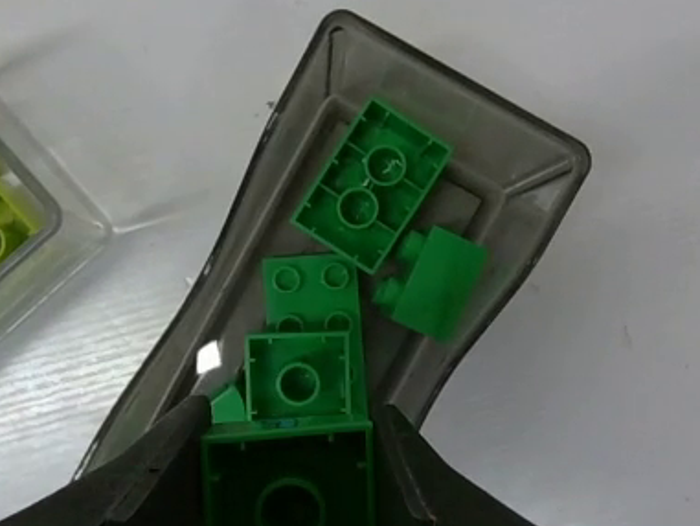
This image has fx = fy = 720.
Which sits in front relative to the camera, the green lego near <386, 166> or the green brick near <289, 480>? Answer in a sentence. Depth-wise, of the green lego near <386, 166> and the green brick near <289, 480>, the nearer is the green brick.
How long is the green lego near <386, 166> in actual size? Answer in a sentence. The overall length of the green lego near <386, 166> works out to 4.6 centimetres.
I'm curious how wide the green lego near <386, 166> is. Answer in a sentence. The real width of the green lego near <386, 166> is roughly 3.2 centimetres.
